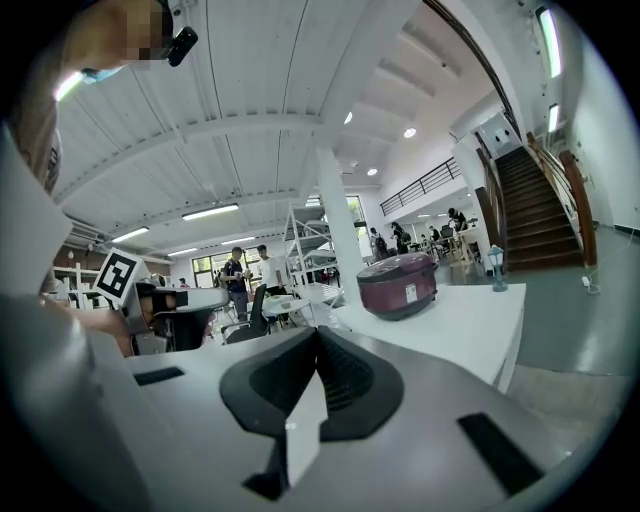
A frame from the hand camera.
If I'm looking through this camera, how far away is pixel 225,130?
1.27 meters

What's the depth of pixel 420,137 in this frame?
4.98 meters

If you measured straight from pixel 318,267 to pixel 225,127 with a ruler, what would you get?
2.03 meters

Let me check the distance from pixel 225,130 to pixel 388,168.
8.37 meters

Which is closer to the camera if you compare pixel 388,168 and pixel 411,267?
pixel 411,267

How far does the camera sit from pixel 318,267?
1.92 meters

Tell me the depth offset from pixel 425,320 to pixel 225,127.
0.77 meters

What is the distance between pixel 411,267 and pixel 425,320, measured point to point?
0.21 meters

